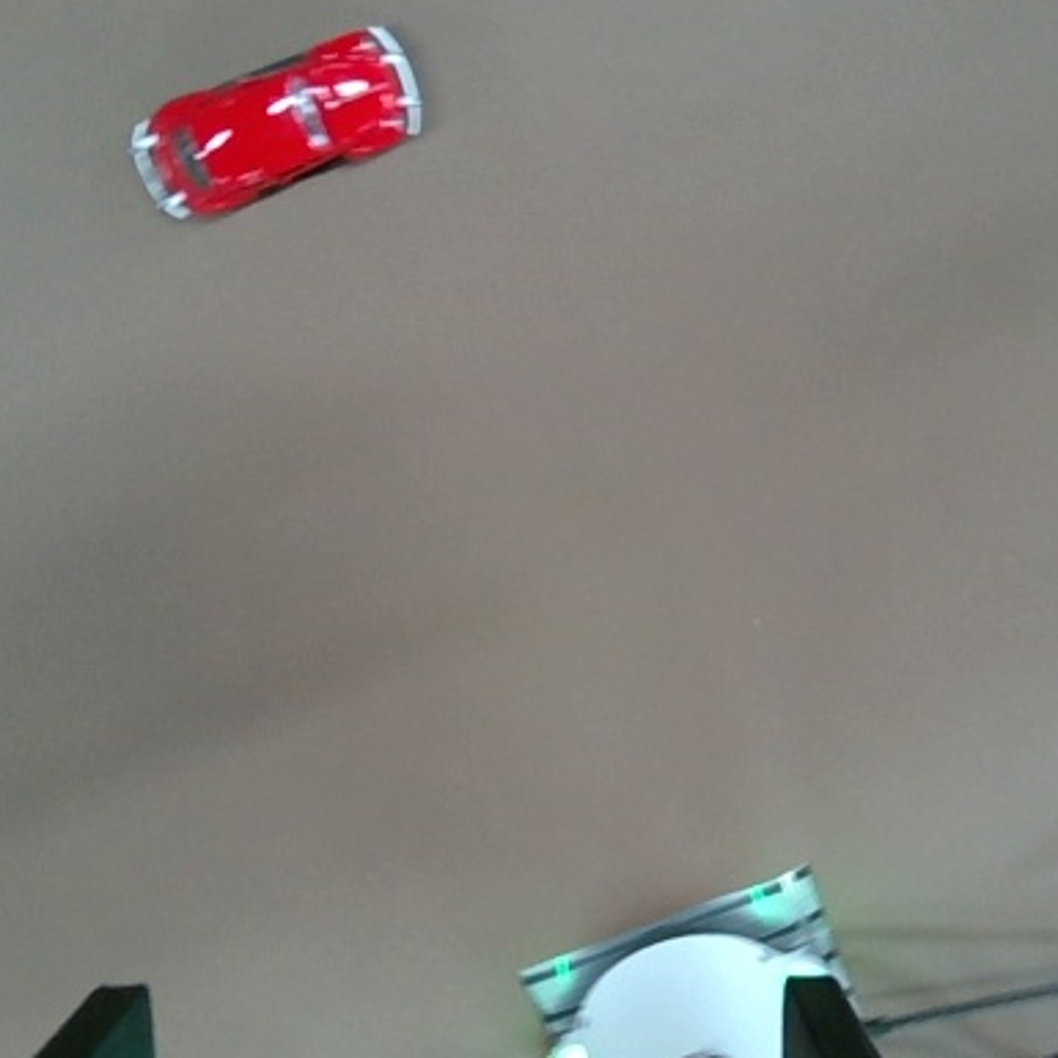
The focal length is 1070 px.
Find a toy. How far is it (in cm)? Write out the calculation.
Pixel: (218, 147)
Edge pixels: (143, 178), (413, 75)
Size in pixels = √((413 − 143)² + (178 − 75)²) = 289 px
Physical size ≈ 12.2 cm
Distance from the camera = focal length × physical size / size in pixels = 1070 × 12.2 / 289 = 45.2 cm
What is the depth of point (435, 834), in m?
0.616
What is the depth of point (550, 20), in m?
0.445
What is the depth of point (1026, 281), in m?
0.513
